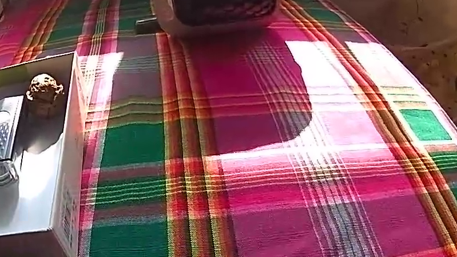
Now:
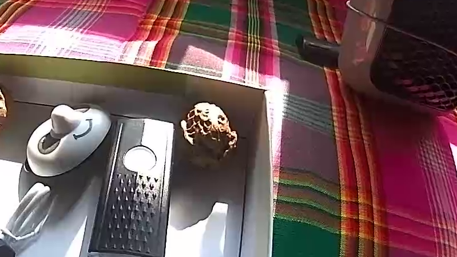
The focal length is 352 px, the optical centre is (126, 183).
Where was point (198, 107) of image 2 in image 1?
[33, 79]
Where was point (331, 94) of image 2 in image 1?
[159, 46]
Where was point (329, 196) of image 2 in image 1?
[152, 104]
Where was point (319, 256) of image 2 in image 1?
[145, 139]
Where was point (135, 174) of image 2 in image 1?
out of view
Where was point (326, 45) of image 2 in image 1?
[154, 17]
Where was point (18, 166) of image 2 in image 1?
out of view
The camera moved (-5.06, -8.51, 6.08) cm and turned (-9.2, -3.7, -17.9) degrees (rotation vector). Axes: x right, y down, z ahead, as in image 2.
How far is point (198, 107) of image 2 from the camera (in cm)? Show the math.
In image 1: (33, 79)
Lens distortion: too large to triangulate
Depth by eye ≈ 15.1 cm
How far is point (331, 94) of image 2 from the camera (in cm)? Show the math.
In image 1: (159, 46)
Lens distortion: too large to triangulate
Depth by eye ≈ 20.3 cm
